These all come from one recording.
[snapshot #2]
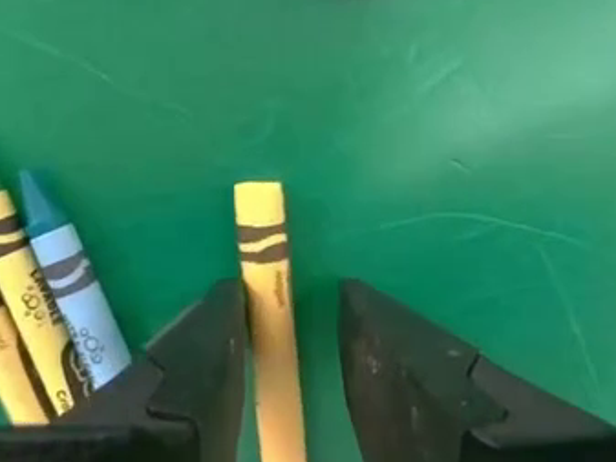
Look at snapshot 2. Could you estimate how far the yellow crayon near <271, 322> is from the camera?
10.5 cm

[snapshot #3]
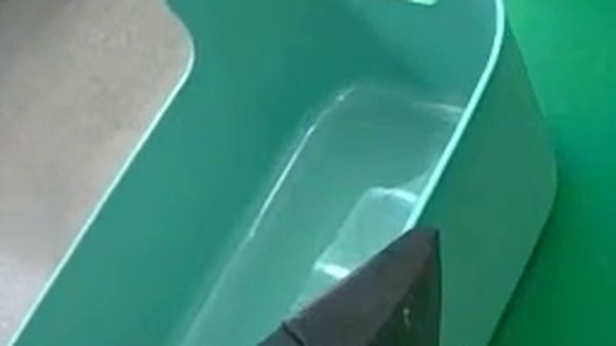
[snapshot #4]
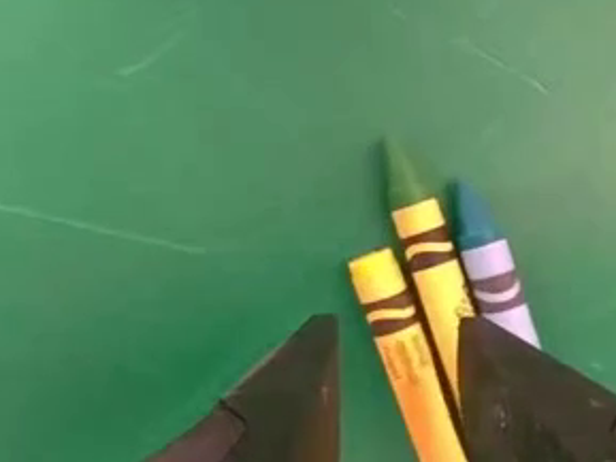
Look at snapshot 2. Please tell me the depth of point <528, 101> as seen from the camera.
10.5 cm

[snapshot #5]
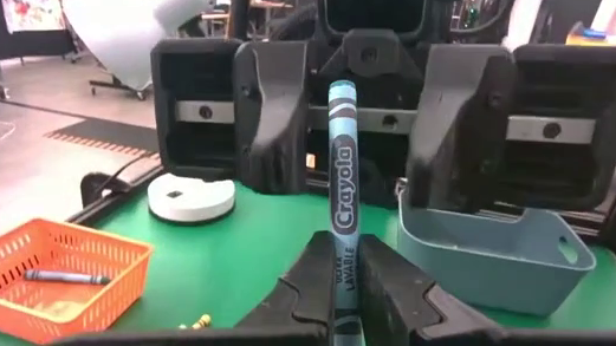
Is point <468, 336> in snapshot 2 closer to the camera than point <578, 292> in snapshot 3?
yes

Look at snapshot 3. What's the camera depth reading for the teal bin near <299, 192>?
40.7 cm

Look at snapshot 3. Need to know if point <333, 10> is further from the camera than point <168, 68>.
no

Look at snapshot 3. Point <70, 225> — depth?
193.9 cm

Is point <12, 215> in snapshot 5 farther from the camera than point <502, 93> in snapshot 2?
yes

